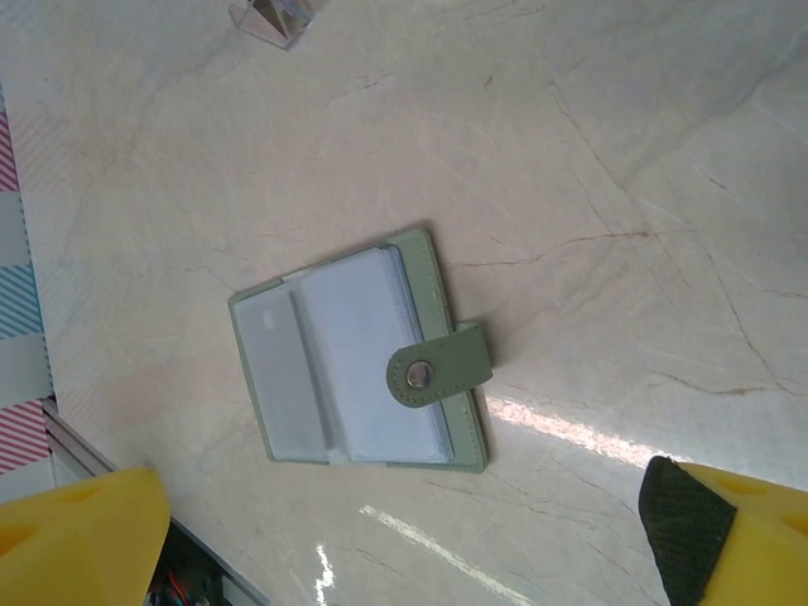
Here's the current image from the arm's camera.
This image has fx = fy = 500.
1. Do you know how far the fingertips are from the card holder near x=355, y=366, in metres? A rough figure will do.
Approximately 0.15 m
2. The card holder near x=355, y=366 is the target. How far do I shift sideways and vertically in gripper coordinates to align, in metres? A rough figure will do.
Left 0.02 m, down 0.06 m
